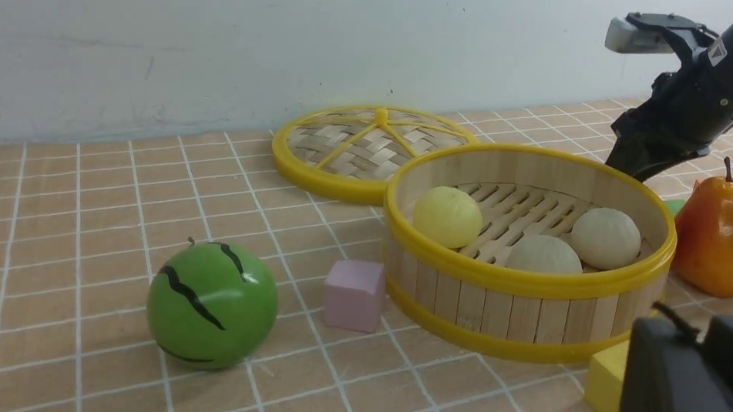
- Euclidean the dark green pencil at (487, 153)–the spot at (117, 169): not in frame
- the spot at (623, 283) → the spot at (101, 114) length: 55.3 cm
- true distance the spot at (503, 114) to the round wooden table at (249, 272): no round wooden table visible
